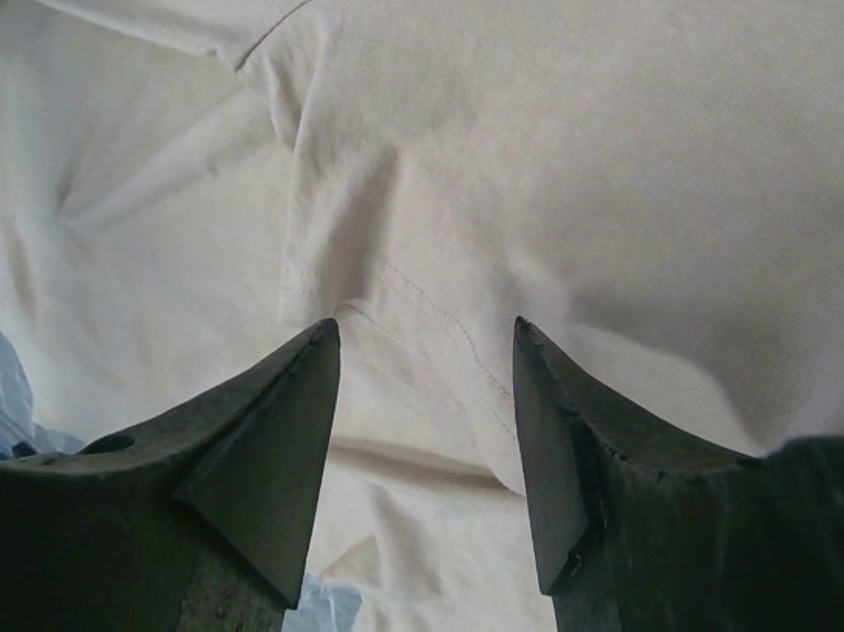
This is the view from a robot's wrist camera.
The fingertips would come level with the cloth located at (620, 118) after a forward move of 4.0 cm.
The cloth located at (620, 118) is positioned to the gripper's right.
